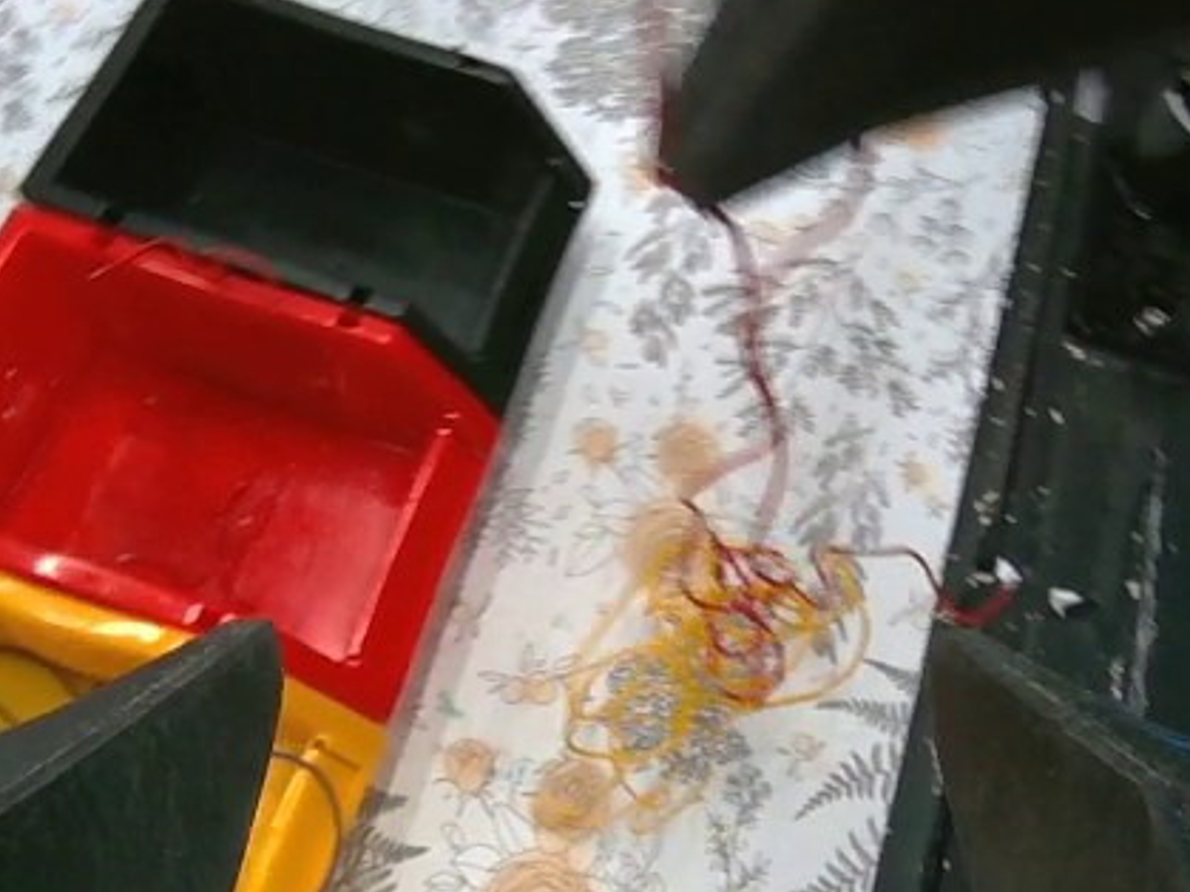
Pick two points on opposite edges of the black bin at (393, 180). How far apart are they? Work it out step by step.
Actual span ≈ 18.2 cm
Edges: (105, 62), (558, 266)
Apparent span = √((558 − 105)² + (266 − 62)²) = 497 px
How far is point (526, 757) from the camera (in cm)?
41.0
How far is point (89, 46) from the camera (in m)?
0.50
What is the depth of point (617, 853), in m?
0.40
